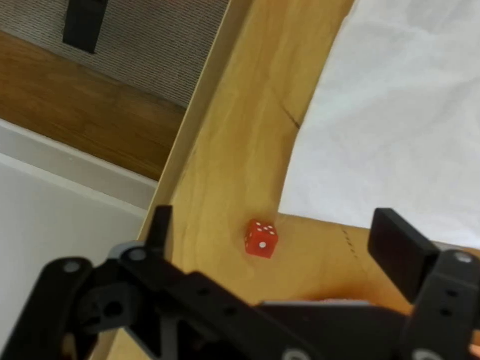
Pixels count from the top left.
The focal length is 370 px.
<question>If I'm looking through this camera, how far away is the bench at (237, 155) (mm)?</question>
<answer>Around 206 mm.</answer>
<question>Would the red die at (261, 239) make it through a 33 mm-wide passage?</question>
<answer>yes</answer>
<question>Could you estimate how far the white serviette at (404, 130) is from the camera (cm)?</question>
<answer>About 19.7 cm.</answer>
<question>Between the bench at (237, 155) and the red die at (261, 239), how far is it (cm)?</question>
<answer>They're about 5.0 cm apart.</answer>
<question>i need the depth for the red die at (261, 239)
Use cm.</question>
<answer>21.0 cm, roughly.</answer>
